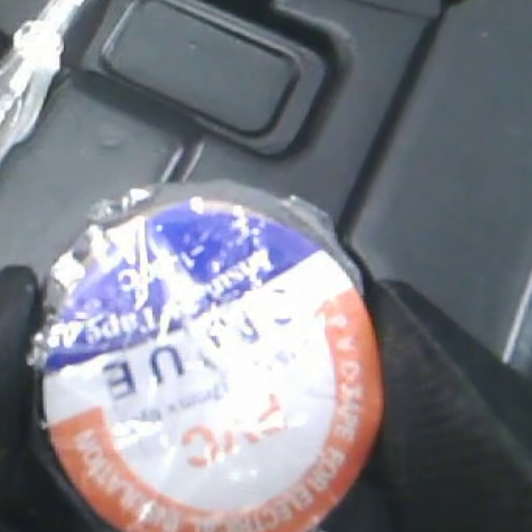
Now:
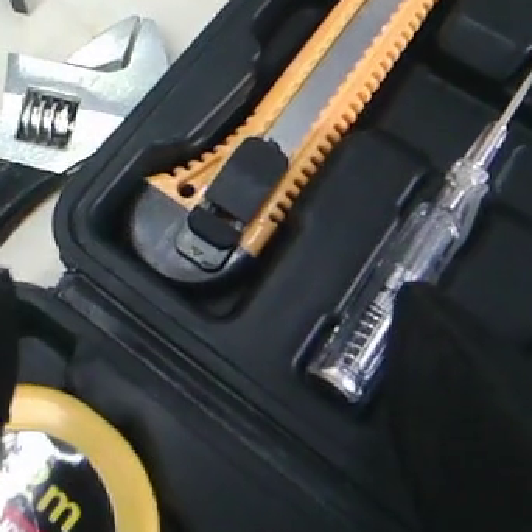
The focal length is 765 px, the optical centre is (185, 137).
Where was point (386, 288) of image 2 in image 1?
out of view
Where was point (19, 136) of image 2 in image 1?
out of view
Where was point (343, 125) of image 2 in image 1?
out of view
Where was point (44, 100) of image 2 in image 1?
out of view
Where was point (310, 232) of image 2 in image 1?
out of view
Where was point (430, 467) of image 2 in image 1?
on the gripper
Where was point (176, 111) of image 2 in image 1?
out of view
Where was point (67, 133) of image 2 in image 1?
out of view
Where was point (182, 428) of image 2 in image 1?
out of view
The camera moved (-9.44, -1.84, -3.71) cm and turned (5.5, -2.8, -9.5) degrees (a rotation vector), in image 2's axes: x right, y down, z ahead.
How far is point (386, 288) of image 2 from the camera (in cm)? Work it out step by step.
Match in image 1: out of view, so can't triangulate
Estimated depth ≈ 18.5 cm
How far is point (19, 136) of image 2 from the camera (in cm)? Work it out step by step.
Match in image 1: out of view, so can't triangulate
Estimated depth ≈ 22.0 cm
